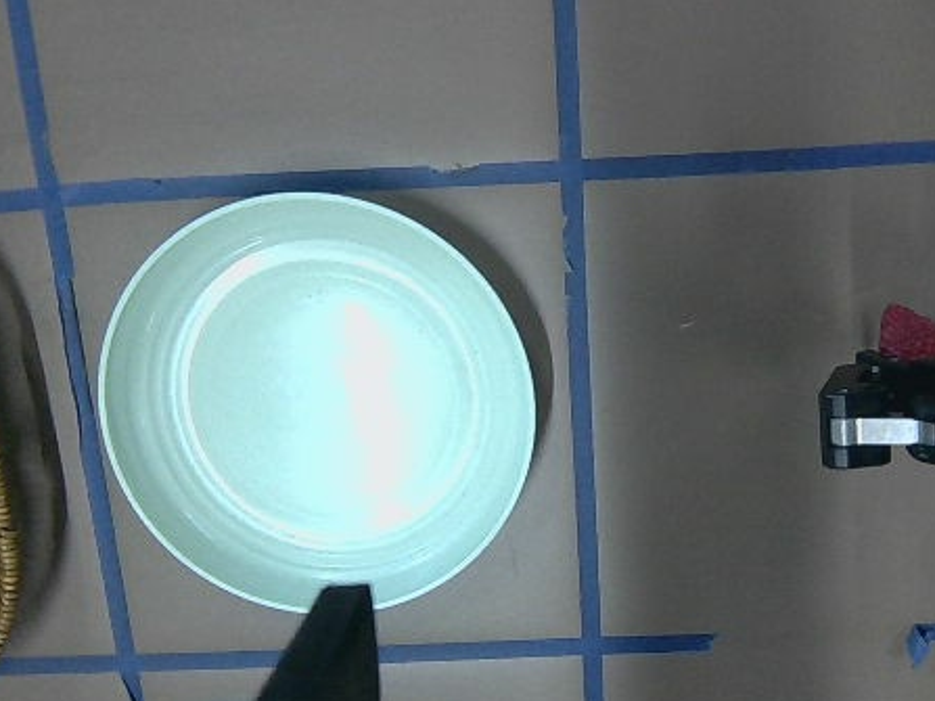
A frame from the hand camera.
Is the pale mint plate at <316, 379> beyond where the jaws end up after a 100 millimeters advance along their pointing direction? (yes/no)
Yes

How far do I shift left or right to line up with the pale mint plate at <316, 379>? (Unit: mm) Roughly is fine.
left by 148

